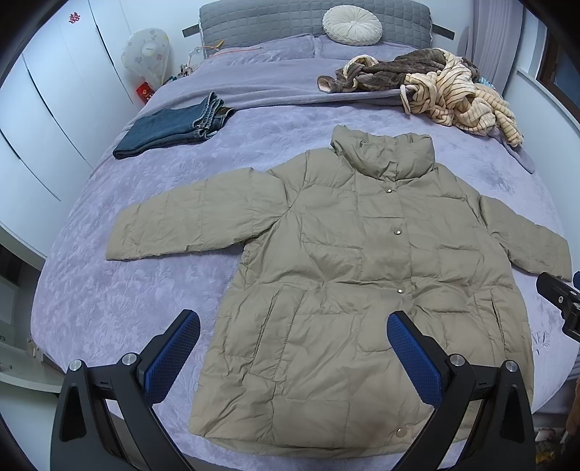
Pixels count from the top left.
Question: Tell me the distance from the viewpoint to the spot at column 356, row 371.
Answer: Its depth is about 25.0 cm.

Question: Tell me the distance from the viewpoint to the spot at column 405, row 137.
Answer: Its depth is about 43.6 cm.

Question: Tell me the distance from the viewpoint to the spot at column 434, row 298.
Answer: Its depth is about 29.4 cm.

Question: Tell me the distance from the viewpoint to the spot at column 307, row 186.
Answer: Its depth is about 40.7 cm.

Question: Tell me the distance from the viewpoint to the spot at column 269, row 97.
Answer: Its depth is about 62.0 cm.

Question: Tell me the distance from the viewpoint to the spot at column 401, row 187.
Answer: Its depth is about 40.3 cm.

